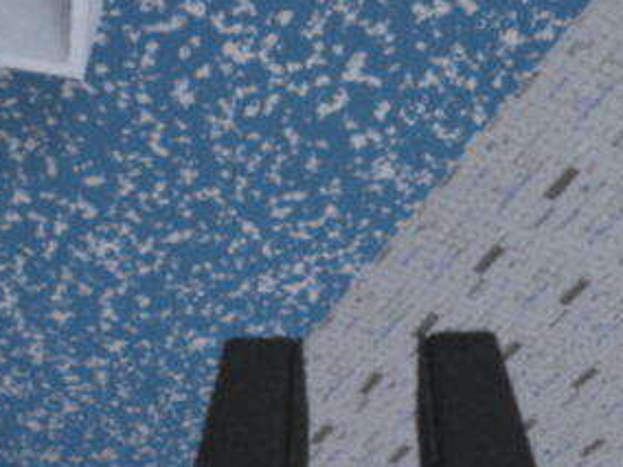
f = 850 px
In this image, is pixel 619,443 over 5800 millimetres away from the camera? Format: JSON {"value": false}
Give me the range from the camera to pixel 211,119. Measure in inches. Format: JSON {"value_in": 15.7}
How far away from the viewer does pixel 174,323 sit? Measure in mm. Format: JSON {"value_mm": 500}
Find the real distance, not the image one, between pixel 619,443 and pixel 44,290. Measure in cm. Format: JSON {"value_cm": 226.5}
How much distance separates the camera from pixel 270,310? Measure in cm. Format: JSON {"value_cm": 49.7}
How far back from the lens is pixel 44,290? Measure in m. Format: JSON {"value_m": 0.476}
